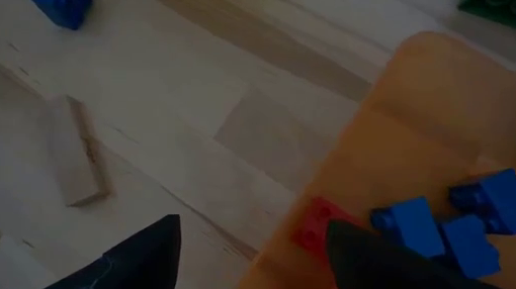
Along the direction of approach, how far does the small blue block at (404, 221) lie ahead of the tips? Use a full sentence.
Moving straight along its axis, the tool tip reaches the level of the small blue block at (404, 221) after 6 centimeters.
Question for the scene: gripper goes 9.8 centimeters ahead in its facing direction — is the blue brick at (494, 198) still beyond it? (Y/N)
N
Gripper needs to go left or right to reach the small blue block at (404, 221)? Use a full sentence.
Aligning the TCP with the small blue block at (404, 221) requires a shift to the right.
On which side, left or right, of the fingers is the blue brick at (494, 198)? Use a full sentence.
The blue brick at (494, 198) lies to the gripper's right.
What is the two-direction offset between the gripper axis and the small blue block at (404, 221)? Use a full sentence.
To center the small blue block at (404, 221) on the tool axis, the gripper moves 9 centimeters to the right and 3 centimeters down.
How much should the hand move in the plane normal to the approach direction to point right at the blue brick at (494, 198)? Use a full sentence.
The sideways and vertical offset from the gripper's axis to the blue brick at (494, 198) is 13 centimeters to the right and 2 centimeters down.
